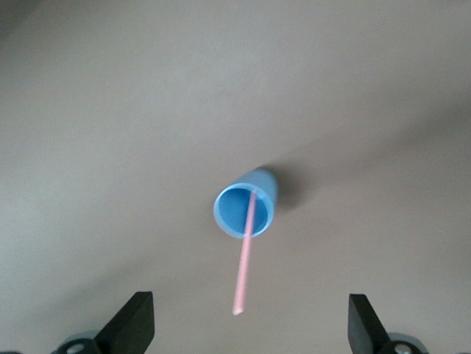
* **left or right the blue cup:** left
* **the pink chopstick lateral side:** left
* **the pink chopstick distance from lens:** 45.6 cm
